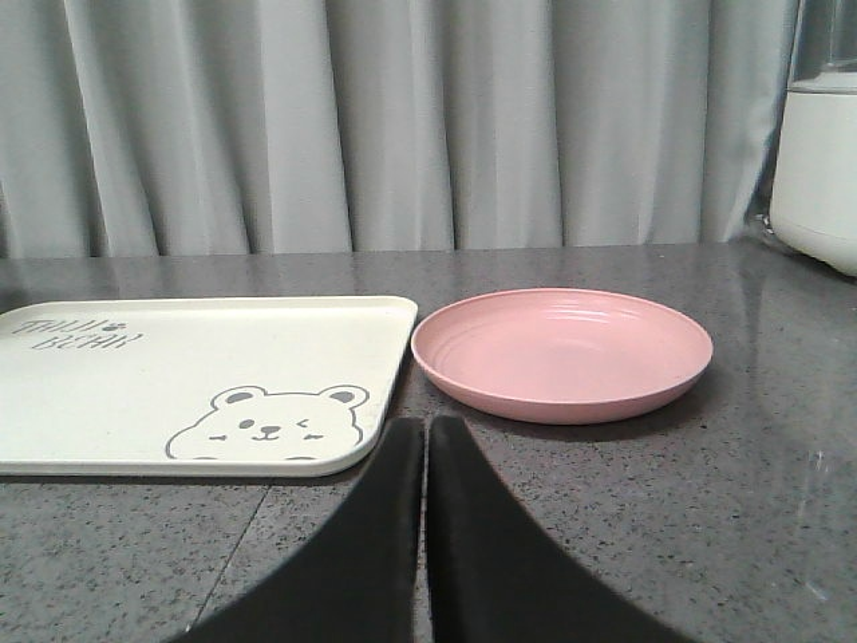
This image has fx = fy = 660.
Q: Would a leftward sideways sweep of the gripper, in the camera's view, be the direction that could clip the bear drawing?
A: yes
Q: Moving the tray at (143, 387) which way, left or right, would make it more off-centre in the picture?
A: left
